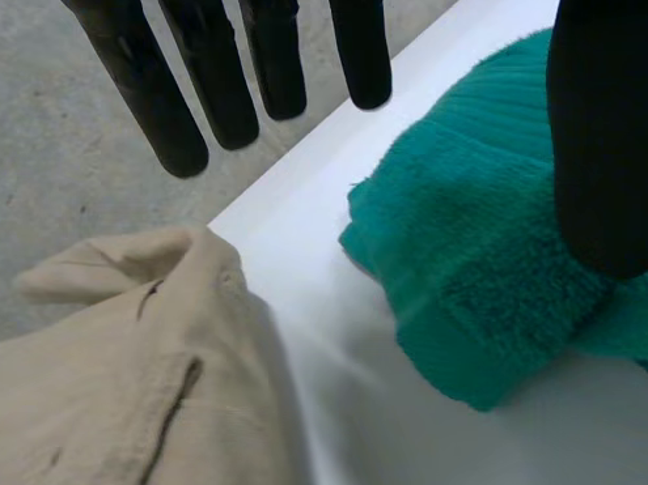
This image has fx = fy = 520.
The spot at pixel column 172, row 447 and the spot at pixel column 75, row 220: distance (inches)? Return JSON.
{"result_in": 19.1}
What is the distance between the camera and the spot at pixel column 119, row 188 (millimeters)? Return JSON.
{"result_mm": 561}
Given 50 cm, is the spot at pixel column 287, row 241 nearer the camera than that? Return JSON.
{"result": true}
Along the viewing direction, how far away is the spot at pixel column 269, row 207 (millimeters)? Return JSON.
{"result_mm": 471}
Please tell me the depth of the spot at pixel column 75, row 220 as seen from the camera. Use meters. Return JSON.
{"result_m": 0.551}
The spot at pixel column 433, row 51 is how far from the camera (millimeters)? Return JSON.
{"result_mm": 522}
